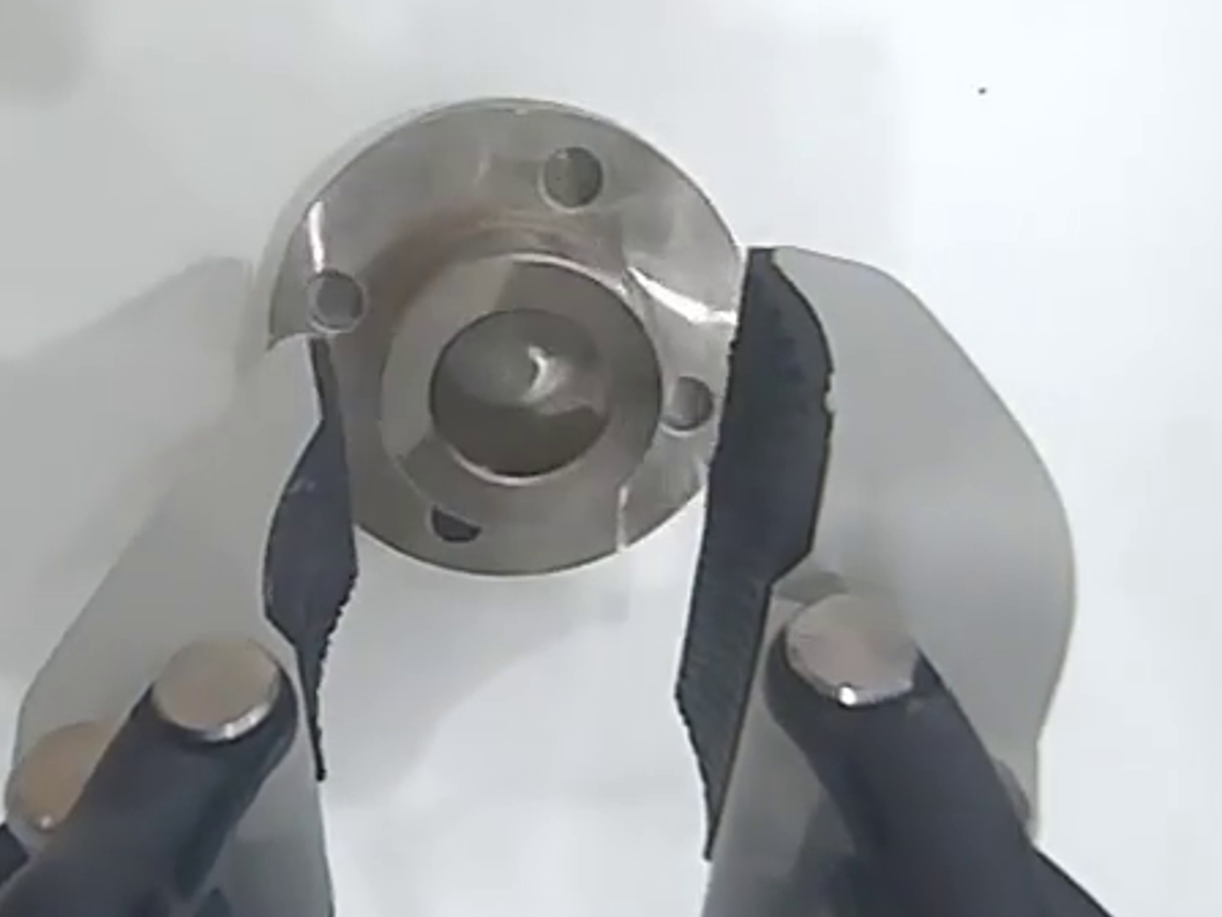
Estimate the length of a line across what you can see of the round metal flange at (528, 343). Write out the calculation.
Real size ≈ 5.4 cm
Edge pixels: (420, 116), (625, 547)
Apparent size = √((625 − 420)² + (547 − 116)²) = 477 px
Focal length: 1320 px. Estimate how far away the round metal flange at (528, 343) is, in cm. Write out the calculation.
Distance from the camera = focal length × real size ÷ apparent size = 1320 × 5.4 ÷ 477 = 14.9 cm
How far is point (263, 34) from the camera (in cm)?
14.8
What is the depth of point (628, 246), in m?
0.15
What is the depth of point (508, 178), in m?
0.15
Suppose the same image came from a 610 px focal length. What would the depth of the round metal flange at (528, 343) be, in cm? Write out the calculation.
Distance from the camera = focal length × real size ÷ apparent size = 610 × 5.4 ÷ 477 = 6.9 cm
